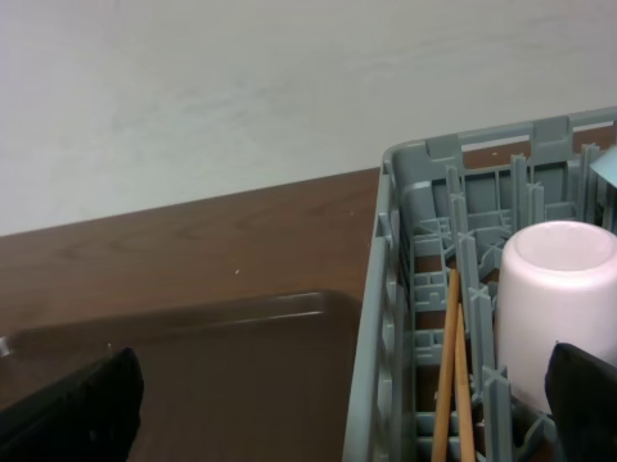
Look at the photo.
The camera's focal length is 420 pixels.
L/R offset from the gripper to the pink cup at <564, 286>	10.4 centimetres to the right
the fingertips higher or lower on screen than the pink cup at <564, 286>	lower
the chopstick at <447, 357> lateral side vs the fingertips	right
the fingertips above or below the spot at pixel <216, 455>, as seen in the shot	above
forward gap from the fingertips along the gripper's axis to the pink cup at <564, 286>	8.9 centimetres
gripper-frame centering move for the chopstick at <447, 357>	7.3 centimetres to the right, 11.6 centimetres down
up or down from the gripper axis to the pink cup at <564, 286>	down
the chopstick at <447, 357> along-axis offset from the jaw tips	13.9 centimetres
